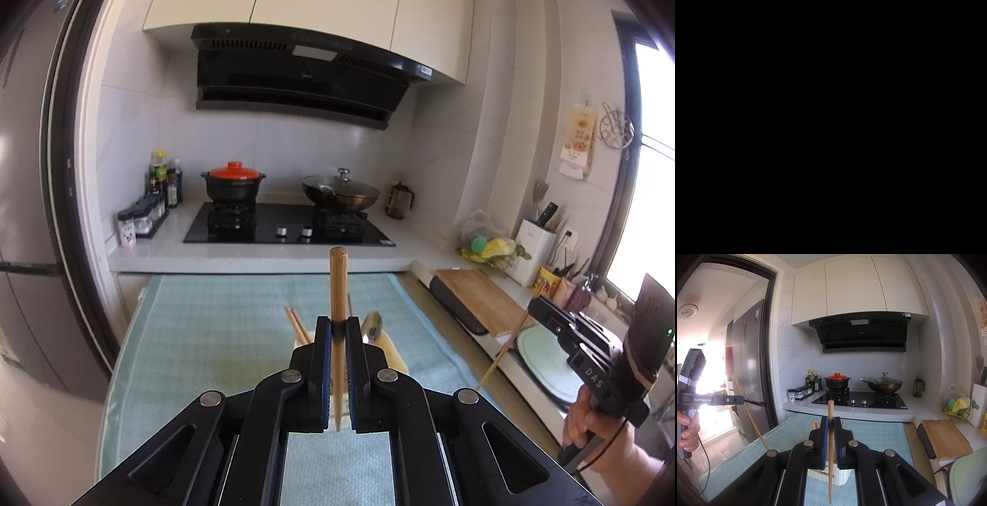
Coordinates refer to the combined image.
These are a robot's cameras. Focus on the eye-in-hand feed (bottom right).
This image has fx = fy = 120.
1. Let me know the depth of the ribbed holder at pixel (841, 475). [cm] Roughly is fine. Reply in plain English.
The camera sees the ribbed holder at pixel (841, 475) at a depth of 28 centimetres.
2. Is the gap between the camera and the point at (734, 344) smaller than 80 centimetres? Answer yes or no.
No.
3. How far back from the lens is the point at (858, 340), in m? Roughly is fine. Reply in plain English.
The estimated depth of the point at (858, 340) from the camera is 1.06 metres.
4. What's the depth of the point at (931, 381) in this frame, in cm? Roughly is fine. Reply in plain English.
The estimated depth of the point at (931, 381) from the camera is 70 centimetres.
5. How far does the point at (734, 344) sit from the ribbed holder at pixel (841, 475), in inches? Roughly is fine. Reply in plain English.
In the real scene, the ribbed holder at pixel (841, 475) and the point at (734, 344) are separated by 70 inches, point to point.
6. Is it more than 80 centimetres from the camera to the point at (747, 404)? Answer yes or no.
Yes.
